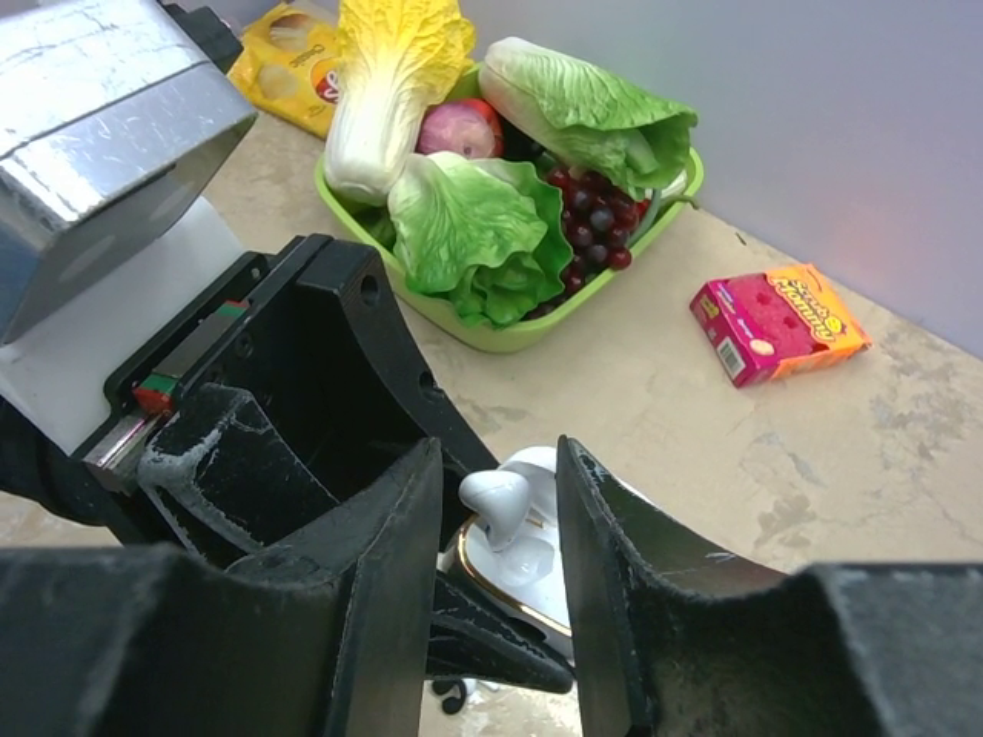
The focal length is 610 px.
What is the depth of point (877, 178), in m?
0.595
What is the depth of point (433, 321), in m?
0.571
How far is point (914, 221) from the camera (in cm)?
60.4
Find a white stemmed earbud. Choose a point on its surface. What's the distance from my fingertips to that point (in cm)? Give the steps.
Where the fingertips would meet: pixel (497, 450), depth ≈ 14.9 cm
White stemmed earbud: pixel (499, 495), depth ≈ 15.0 cm
Forward = object depth - fingertip depth = 15.0 - 14.9 = 0.1 cm
Right of the fingertips ≈ 0.0 cm
Down from the fingertips ≈ 1.1 cm
Straight-line distance = √(forward² + right² + down²) = √(0.1² + 0.0² + 1.1²) = 1.1 cm
